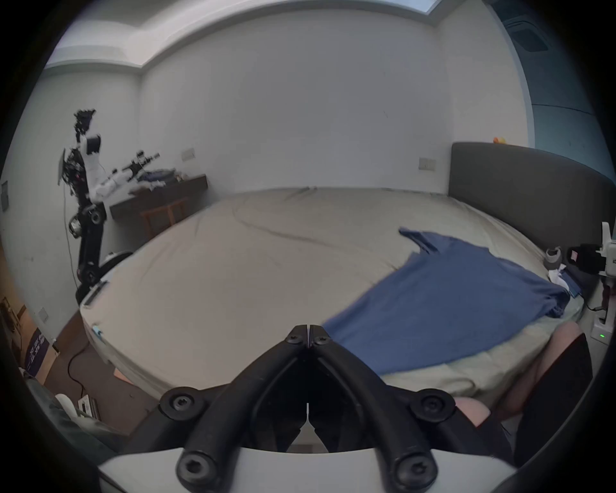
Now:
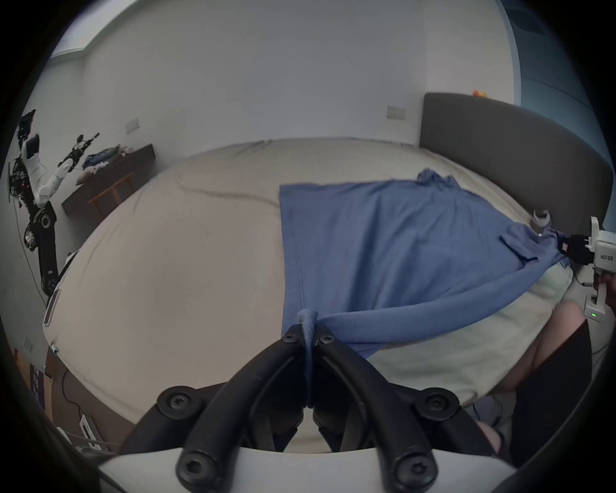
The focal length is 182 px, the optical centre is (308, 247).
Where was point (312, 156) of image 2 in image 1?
[354, 207]
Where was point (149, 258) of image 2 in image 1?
[223, 275]
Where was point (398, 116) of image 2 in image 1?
[429, 167]
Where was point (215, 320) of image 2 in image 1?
[290, 323]
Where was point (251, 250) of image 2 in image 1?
[314, 280]
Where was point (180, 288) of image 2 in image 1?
[257, 300]
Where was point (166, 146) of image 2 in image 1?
[219, 179]
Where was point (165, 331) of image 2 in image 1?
[245, 328]
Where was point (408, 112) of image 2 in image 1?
[437, 162]
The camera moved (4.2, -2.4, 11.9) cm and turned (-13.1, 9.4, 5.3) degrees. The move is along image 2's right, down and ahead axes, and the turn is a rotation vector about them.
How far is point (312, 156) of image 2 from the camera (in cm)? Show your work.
In image 1: (354, 207)
Lens distortion: too large to triangulate
Depth ≈ 74.1 cm
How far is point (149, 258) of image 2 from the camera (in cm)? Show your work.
In image 1: (223, 275)
Lens distortion: too large to triangulate
Depth ≈ 28.4 cm
